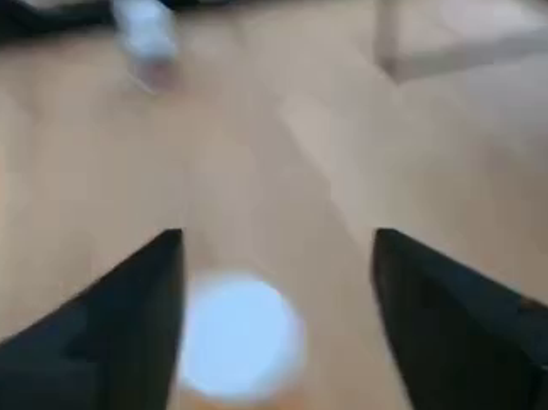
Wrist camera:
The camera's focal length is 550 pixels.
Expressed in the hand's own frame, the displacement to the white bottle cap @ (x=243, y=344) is 0.5 centimeters to the left, 6.6 centimeters down and 5.1 centimeters forward.
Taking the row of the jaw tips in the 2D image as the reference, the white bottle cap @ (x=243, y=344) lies below it.
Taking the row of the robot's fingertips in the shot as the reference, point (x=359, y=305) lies below it.
